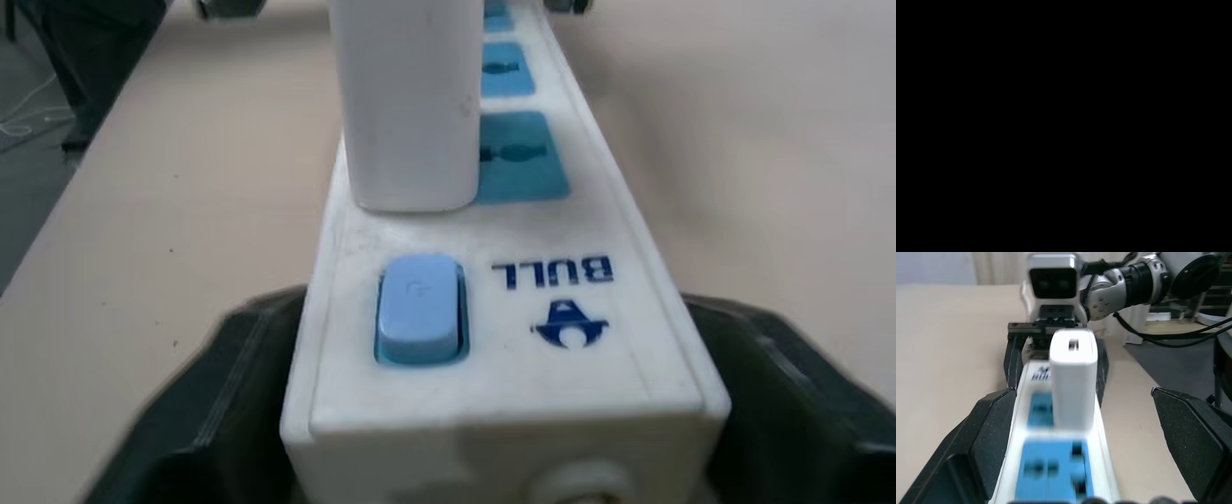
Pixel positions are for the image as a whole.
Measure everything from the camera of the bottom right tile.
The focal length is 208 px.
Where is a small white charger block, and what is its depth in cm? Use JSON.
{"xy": [1073, 378], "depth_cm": 11.0}
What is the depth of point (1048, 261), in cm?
16.7
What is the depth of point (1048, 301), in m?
0.20
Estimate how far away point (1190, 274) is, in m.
0.26
